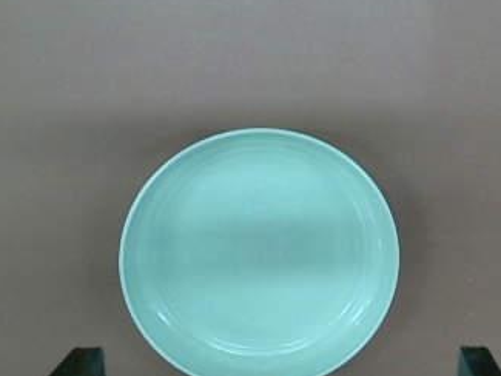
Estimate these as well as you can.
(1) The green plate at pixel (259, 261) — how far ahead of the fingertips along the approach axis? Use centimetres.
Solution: That'd be 27.7 centimeters.
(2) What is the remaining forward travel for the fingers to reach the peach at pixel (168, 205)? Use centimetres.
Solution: There isn't a peach in this view.
